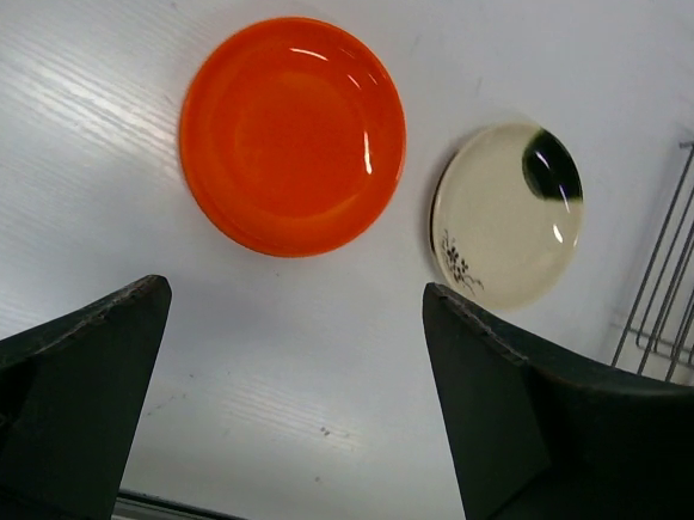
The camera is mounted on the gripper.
[INFO] object width the orange plate at (290, 136): 6.1 inches.
[INFO] distant one of the orange plate at (290, 136), the cream plate at (509, 215): The cream plate.
